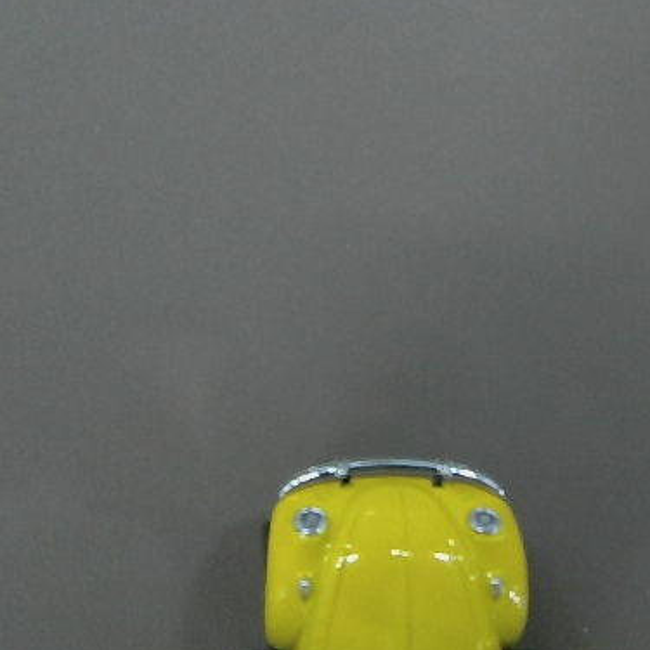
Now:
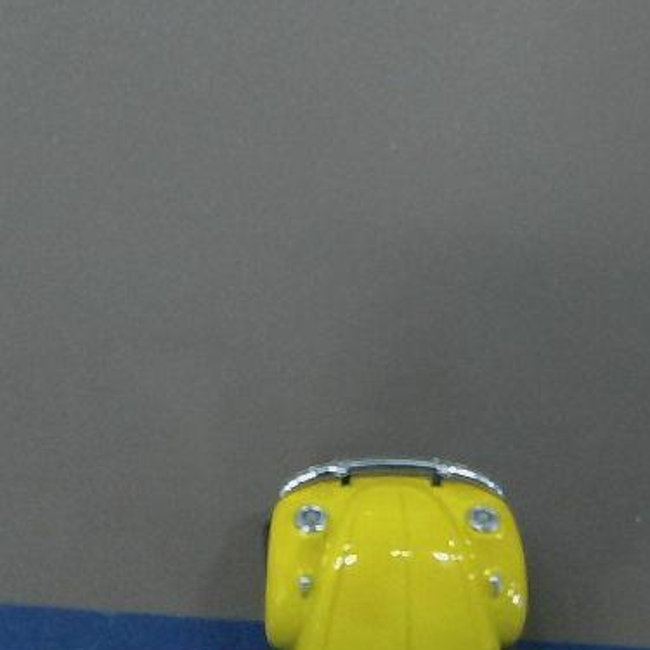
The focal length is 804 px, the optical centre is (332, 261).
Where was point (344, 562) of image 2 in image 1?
moved
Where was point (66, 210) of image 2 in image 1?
[4, 355]
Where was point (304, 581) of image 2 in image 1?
moved
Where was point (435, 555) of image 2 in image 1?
moved
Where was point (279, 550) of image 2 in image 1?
moved
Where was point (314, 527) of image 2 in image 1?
moved
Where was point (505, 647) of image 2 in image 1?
on the gripper
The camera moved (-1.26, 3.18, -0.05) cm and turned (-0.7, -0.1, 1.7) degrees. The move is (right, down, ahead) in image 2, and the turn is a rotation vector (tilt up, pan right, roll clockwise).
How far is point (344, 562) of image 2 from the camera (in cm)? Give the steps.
Match in image 1: it moved, so can't triangulate
Estimated depth: about 13.6 cm
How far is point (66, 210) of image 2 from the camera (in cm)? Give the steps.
Match in image 1: (4, 355)
Lens distortion: small
Without the rotation = (4, 355) rotated by (0.7, 0.1, -1.7) degrees = (9, 355)
Disparity in y = 355 - 210 = 145 px
Pixels from centre = 355 - 261 = 94 px
Depth = (focal length * move down - pixels from centre * move ahead) / disparity = (804 * 3.18 - 94 * (-0.05)) / 145 = (2556.72 - (-4.7)) / 145 = 2561.42 / 145 = 17.7 cm
